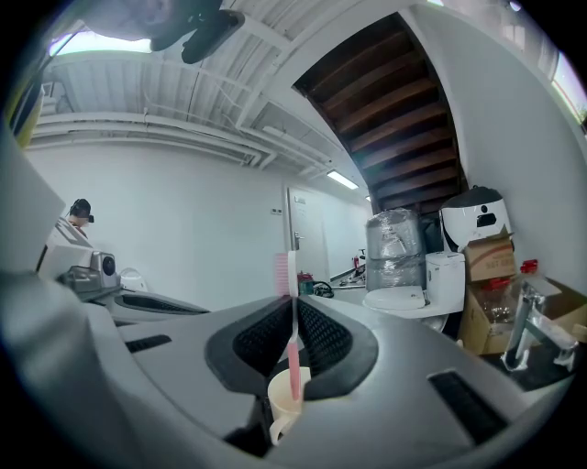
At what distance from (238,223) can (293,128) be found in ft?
5.423

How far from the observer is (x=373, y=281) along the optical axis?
1.203 metres

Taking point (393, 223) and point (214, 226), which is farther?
point (214, 226)

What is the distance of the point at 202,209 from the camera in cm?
164.9

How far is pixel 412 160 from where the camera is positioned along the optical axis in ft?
4.291

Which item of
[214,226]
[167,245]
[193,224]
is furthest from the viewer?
[214,226]

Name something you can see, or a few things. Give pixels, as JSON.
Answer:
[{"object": "toothbrush", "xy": [293, 366]}, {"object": "cup", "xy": [280, 398]}]

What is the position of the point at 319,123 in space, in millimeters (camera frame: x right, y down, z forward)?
(322, -1422, 1515)

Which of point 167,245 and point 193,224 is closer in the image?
point 167,245

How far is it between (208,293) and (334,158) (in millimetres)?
3171

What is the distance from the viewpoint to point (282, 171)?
2.611 metres

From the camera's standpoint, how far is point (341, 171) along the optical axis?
3.100m

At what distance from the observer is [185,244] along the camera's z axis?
57.90 inches

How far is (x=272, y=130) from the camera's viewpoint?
1535 mm

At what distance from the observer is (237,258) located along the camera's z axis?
6.155 feet

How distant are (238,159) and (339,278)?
339.1 cm

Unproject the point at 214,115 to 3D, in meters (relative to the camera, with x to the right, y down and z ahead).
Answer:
(-1.084, -1.575, 1.382)

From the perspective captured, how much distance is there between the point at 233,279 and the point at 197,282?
478 millimetres
